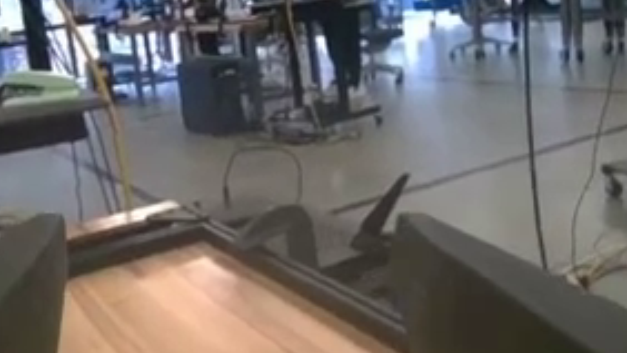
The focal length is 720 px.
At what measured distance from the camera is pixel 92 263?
796 millimetres

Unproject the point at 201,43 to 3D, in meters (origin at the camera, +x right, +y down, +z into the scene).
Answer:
(-0.793, -0.939, 4.983)

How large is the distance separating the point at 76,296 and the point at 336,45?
415.8 cm

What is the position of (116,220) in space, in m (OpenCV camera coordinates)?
(-0.252, 0.058, 0.904)

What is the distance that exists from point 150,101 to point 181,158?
3.792ft

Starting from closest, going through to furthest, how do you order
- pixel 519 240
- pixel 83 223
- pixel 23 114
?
pixel 83 223, pixel 23 114, pixel 519 240

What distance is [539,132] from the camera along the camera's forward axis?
423.5cm

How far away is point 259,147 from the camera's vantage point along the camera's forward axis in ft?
14.35

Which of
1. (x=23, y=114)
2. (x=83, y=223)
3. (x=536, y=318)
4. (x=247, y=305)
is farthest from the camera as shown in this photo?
(x=23, y=114)

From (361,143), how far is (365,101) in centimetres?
81.6

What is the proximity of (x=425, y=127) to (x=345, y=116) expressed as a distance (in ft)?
1.65

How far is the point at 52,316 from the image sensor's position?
0.303 feet

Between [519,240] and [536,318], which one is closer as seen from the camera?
[536,318]

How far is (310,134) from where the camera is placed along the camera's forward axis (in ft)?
15.23

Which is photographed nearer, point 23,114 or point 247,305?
point 247,305

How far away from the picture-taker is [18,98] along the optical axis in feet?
3.55

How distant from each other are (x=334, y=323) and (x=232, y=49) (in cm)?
441.5

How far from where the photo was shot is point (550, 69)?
212.53 inches

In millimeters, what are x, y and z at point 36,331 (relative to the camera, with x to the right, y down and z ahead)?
(-34, 19, 85)

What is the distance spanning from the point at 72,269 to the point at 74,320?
0.12 metres

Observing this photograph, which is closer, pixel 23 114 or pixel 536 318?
pixel 536 318

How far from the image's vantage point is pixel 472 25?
5390mm

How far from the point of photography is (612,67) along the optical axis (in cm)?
510.8
